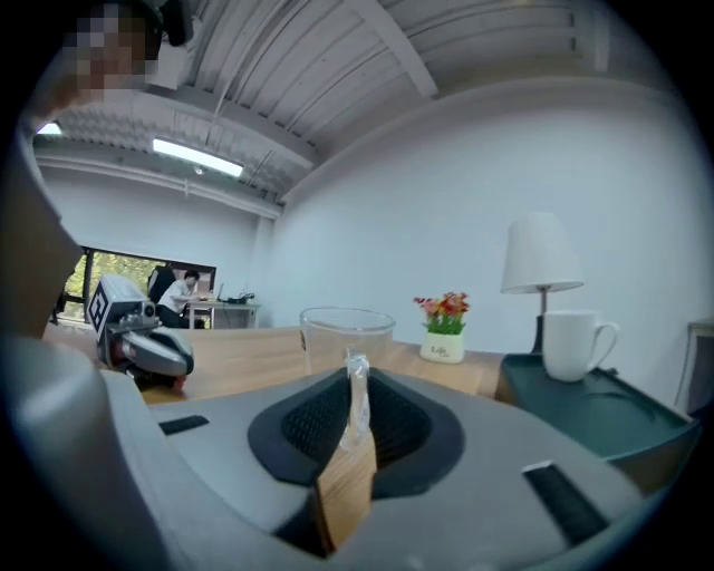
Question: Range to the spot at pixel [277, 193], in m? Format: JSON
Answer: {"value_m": 3.065}

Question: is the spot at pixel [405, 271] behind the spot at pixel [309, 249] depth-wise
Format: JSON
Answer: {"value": false}

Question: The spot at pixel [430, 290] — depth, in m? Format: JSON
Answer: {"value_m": 1.060}

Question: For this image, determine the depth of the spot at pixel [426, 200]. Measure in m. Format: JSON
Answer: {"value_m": 1.109}

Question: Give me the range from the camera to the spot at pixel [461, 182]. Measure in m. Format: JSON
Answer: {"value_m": 0.939}

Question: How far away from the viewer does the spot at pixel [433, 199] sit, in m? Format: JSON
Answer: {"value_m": 1.075}

